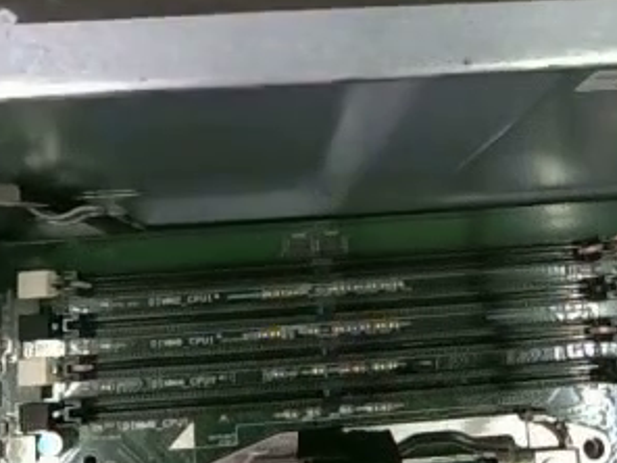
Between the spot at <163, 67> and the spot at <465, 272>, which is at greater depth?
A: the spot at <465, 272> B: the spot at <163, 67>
A: the spot at <465, 272>
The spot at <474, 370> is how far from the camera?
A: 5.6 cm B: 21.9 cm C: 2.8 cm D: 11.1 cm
B: 21.9 cm
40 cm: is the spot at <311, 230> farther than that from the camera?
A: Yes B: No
B: No
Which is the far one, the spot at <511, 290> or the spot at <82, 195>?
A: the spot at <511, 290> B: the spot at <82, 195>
A: the spot at <511, 290>
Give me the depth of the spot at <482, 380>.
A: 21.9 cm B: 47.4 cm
A: 21.9 cm
